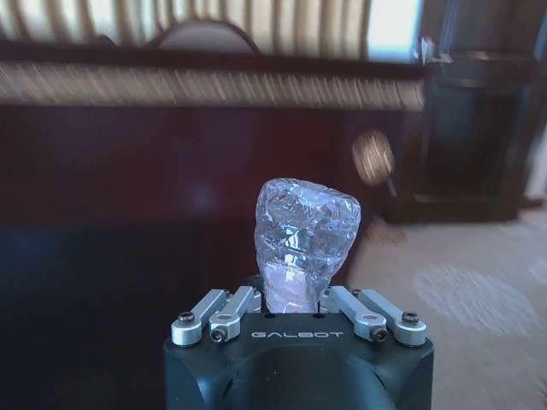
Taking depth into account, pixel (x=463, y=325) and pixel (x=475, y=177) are 3.4 ft apart.
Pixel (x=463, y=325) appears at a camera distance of 3.9 ft.
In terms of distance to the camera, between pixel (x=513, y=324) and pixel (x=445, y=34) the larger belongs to pixel (x=445, y=34).
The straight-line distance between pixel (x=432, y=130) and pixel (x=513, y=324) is 3.3 ft.
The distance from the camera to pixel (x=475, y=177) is 6.2 ft.
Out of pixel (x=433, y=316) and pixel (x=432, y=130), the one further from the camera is pixel (x=432, y=130).
